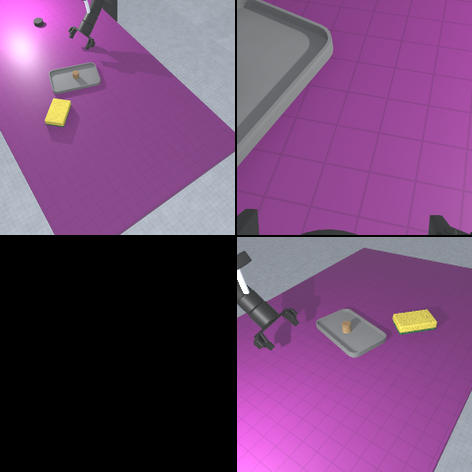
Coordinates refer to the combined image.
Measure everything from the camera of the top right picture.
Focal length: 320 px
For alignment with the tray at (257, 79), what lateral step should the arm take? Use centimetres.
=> 8.6 left
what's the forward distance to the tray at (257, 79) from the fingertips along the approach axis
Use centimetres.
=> 12.0
